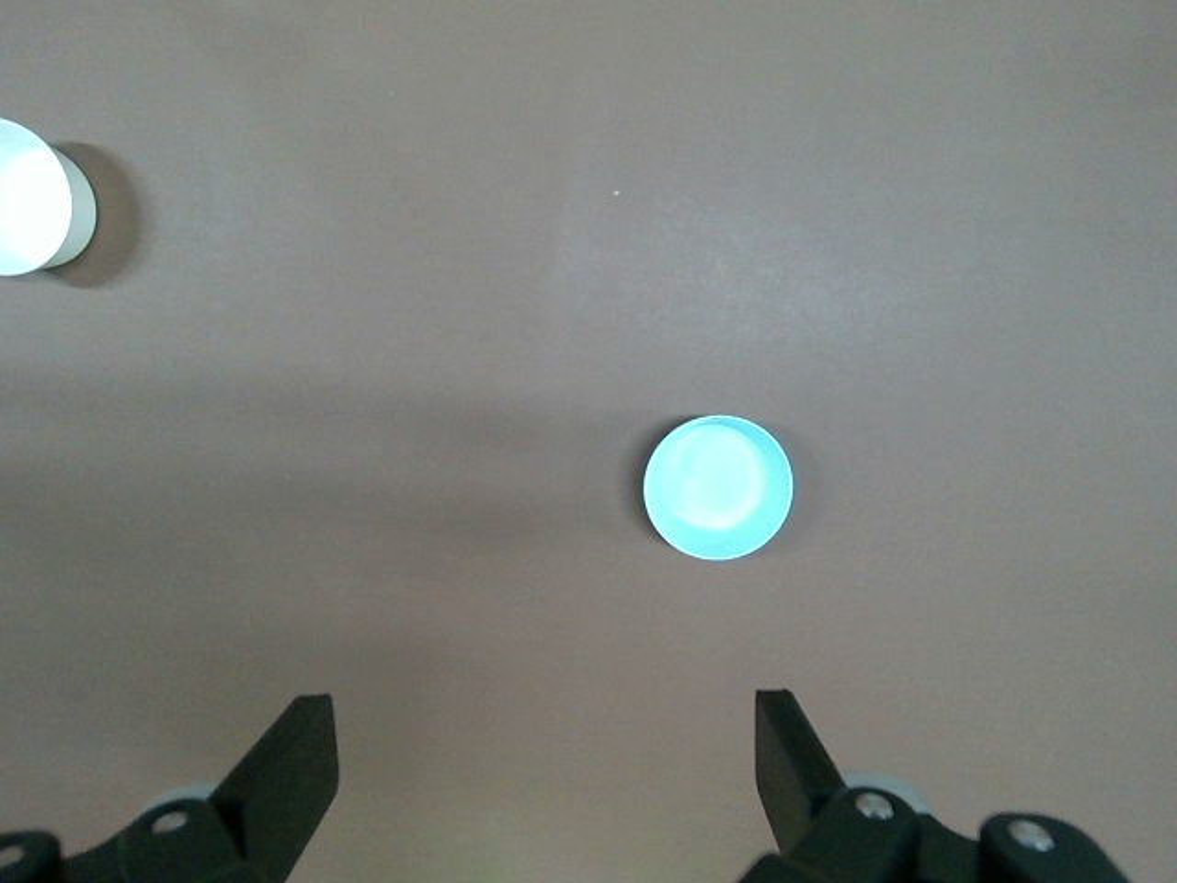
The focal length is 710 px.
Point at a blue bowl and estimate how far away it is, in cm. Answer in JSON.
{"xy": [718, 490], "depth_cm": 60.3}
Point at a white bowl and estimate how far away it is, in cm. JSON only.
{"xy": [28, 197], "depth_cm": 57.1}
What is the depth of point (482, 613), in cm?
64.3
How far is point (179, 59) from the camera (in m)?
0.583
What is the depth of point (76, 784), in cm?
69.0
